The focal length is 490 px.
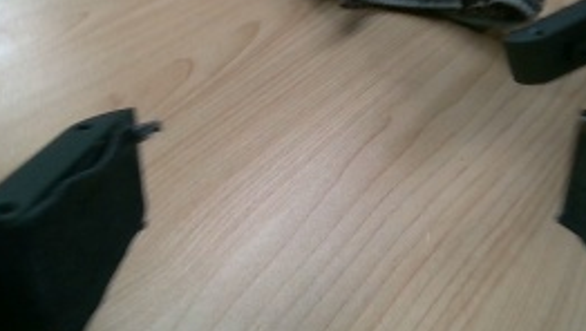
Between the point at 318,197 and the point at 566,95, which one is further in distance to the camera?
the point at 566,95

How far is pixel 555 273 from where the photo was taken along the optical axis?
20.1 cm

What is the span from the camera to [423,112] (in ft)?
0.814

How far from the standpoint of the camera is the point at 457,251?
201 millimetres

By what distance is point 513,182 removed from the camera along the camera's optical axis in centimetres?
22.7

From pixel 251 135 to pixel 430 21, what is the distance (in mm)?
153

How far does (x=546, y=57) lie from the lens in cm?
16.4

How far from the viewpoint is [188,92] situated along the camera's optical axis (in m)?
0.233

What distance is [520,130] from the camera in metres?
0.249

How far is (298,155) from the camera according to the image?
219mm

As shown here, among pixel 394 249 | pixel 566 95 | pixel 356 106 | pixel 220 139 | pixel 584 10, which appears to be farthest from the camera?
pixel 566 95

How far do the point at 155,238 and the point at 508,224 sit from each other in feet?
0.487

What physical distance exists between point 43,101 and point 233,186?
9.5 centimetres

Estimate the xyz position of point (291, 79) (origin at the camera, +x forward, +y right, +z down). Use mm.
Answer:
(249, -1, -45)

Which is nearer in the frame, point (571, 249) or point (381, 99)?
point (571, 249)

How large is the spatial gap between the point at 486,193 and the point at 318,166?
7.8 cm

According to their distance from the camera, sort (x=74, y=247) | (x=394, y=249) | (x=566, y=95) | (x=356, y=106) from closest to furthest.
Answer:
1. (x=74, y=247)
2. (x=394, y=249)
3. (x=356, y=106)
4. (x=566, y=95)

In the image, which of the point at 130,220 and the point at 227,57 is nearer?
the point at 130,220

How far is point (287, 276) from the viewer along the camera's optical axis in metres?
0.184

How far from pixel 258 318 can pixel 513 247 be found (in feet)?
0.366

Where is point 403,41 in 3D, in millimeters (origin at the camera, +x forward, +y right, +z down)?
(283, 66, -74)

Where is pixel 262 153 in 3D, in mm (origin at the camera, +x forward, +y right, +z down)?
(217, -13, -6)

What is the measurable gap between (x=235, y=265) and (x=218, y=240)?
0.012 meters
